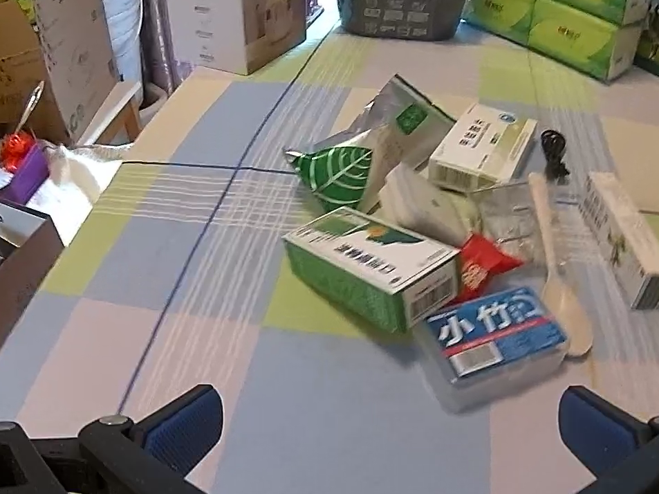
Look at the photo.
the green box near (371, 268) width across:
6.6 centimeters
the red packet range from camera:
33.8 centimeters
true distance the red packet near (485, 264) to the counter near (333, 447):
15.3 centimeters
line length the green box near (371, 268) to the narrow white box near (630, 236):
20.2 centimeters
